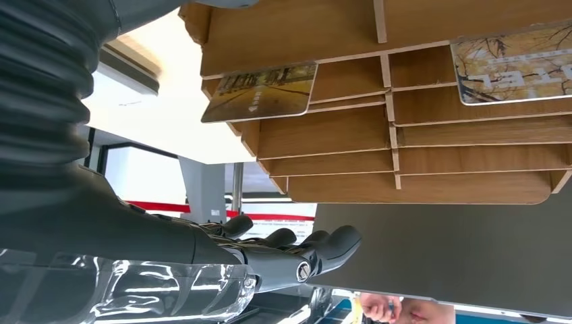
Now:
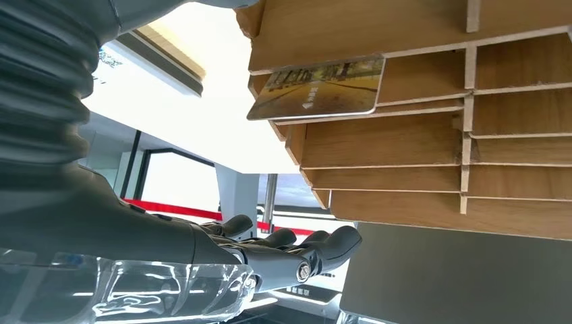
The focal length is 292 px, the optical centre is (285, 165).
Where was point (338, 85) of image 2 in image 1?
[278, 89]
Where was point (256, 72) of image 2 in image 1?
[208, 77]
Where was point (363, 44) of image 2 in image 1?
[299, 52]
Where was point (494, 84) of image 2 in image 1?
[406, 82]
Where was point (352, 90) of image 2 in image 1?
[289, 93]
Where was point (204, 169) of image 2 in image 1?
[166, 162]
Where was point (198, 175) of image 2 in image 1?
[161, 168]
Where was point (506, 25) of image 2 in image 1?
[406, 38]
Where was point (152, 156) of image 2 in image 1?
[109, 151]
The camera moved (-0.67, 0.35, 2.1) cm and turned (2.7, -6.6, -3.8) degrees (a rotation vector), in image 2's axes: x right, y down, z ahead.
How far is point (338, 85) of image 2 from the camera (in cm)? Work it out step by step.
Same point in image 1: (278, 89)
Lens distortion: small
Corrected for the turn = (278, 89) rotated by (-2.7, 6.6, 3.8) degrees = (316, 104)
Parallax in x = 316 - 338 = -22 px
Pixels from centre = 316 - 285 = 31 px
Depth = (focal length · move right - pixels from centre · move ahead) / parallax = (292 · (-0.67) - 31 · 2.1) / (-22) = (-195.64 - 65.1) / (-22) = -260.74 / (-22) = 11.9 cm
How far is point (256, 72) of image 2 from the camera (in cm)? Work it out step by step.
Same point in image 1: (208, 77)
Lens distortion: small
Corrected for the turn = (208, 77) rotated by (-2.7, 6.6, 3.8) degrees = (249, 90)
Parallax in y = 90 - 72 = 18 px
Pixels from centre = 90 - 165 = -75 px
Depth = (focal length · move down - pixels from centre · move ahead) / parallax = (292 · 0.35 - (-75) · 2.1) / 18 = (102.2 - (-157.5)) / 18 = 259.7 / 18 = 14.4 cm
